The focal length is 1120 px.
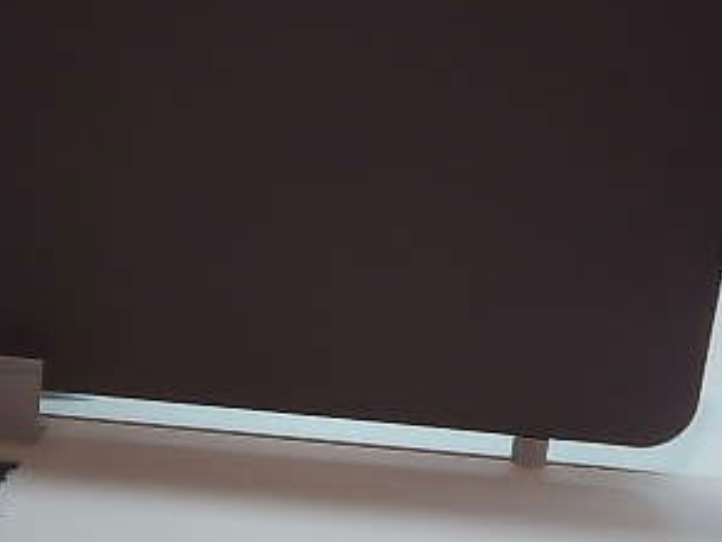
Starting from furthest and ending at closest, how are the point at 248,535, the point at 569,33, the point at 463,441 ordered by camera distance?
1. the point at 463,441
2. the point at 569,33
3. the point at 248,535

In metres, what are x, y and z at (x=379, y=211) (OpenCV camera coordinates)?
(0.012, -0.037, 0.708)

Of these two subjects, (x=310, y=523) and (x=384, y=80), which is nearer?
(x=310, y=523)

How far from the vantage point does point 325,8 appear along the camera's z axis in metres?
0.68

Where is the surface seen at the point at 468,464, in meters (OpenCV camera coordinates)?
(0.072, 0.130, 0.749)

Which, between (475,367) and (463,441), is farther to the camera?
(463,441)

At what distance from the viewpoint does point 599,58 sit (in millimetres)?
684

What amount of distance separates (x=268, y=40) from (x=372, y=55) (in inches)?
2.48

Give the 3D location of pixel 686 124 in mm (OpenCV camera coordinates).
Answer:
(197, -88, 693)

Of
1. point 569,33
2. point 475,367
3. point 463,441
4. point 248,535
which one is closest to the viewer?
point 248,535

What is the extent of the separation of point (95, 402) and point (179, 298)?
11.2 cm

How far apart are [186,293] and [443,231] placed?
0.17 m

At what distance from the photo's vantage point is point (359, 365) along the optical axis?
0.73 metres

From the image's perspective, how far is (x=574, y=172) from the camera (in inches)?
27.59

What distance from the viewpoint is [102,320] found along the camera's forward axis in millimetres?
728

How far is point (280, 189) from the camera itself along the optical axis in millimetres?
706

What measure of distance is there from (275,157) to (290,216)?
1.50 inches

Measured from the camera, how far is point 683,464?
0.79 metres

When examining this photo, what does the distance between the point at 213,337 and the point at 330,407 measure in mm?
89

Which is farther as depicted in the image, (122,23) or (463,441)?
(463,441)

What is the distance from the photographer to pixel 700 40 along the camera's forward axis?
681 mm

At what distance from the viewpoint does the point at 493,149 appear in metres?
0.70
